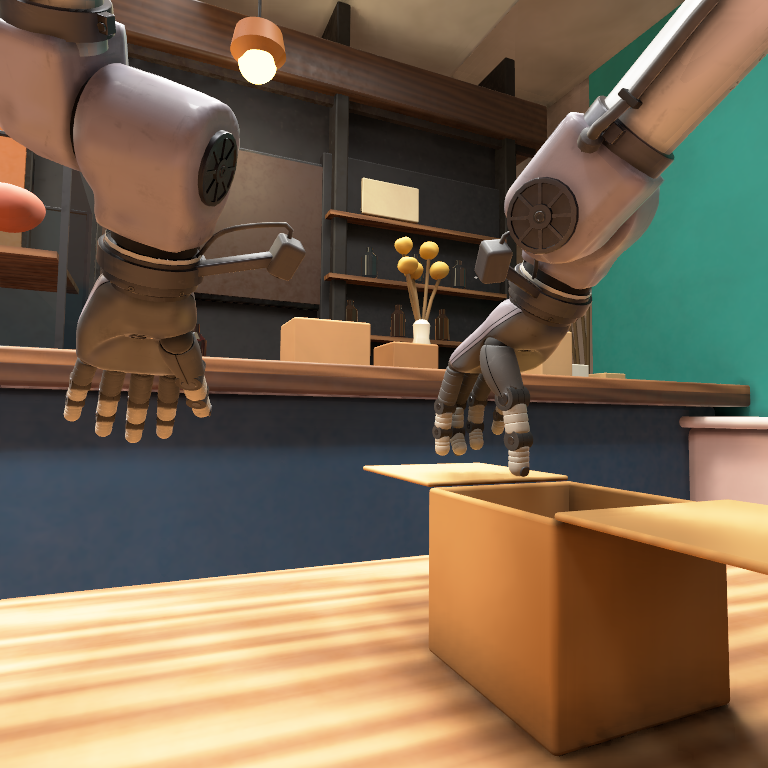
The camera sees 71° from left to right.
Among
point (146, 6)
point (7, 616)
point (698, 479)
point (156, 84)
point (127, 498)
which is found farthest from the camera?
point (146, 6)

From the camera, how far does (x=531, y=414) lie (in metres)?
2.14

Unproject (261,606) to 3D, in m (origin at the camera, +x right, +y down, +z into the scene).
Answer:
(-0.130, 0.235, 0.564)

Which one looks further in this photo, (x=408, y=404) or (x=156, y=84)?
(x=408, y=404)

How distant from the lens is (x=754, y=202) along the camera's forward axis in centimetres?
250.0

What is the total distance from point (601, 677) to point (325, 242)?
3.12 m

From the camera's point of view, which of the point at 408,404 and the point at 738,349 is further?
the point at 738,349

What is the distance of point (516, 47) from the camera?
441.8 centimetres

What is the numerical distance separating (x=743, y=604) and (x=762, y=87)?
2.85 meters

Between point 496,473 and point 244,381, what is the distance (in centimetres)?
115.4

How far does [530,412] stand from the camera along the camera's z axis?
2.14 metres

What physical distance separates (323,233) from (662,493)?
2.30 metres

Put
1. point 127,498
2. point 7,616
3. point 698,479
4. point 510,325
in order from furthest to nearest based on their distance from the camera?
point 698,479, point 127,498, point 7,616, point 510,325

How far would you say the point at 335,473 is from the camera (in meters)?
1.80

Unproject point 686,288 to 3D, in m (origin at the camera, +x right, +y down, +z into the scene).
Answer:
(1.591, -0.502, 2.806)

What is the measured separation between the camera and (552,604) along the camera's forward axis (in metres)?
0.32

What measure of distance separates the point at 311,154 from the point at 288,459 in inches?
90.21

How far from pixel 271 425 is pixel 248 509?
0.27m

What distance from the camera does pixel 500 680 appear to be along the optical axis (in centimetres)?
36.5

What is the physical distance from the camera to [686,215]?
9.254 feet

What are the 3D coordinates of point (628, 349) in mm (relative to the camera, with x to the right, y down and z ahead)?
(1437, -203, 3135)

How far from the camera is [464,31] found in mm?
3551
